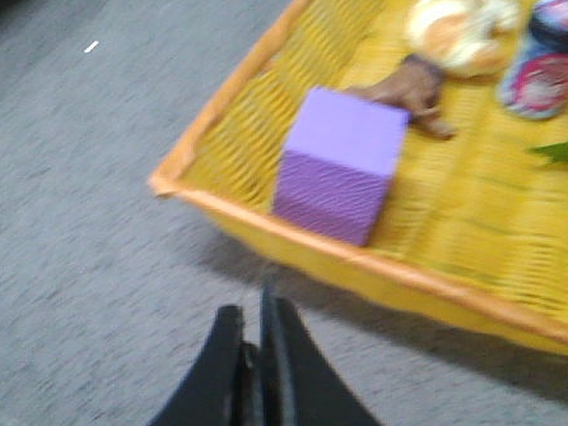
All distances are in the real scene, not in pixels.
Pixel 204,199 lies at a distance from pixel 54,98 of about 22 cm.
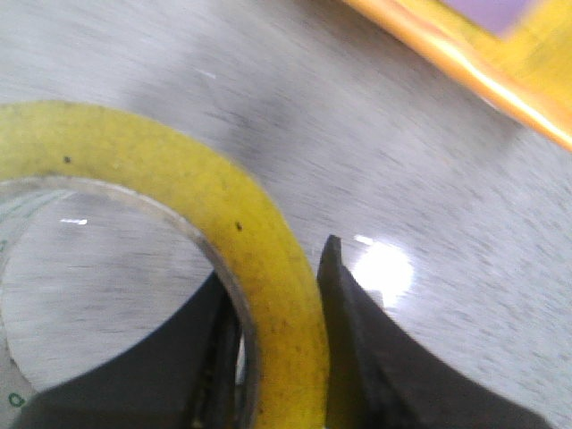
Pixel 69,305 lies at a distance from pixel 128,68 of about 13 cm.
